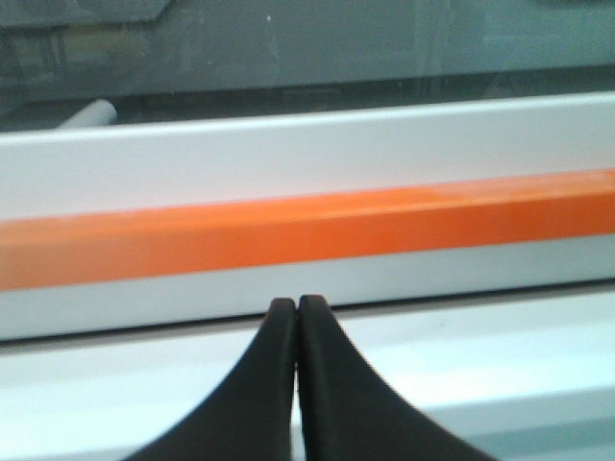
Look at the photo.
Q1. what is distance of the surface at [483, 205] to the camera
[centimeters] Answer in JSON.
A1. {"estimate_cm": 20.4}

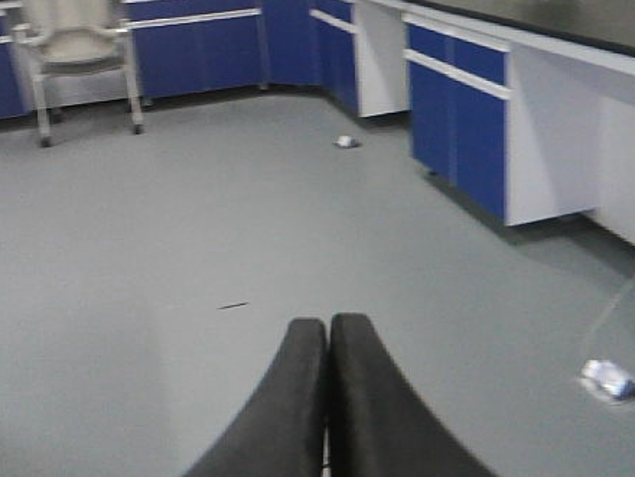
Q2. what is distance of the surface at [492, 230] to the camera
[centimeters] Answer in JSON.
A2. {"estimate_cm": 237.0}

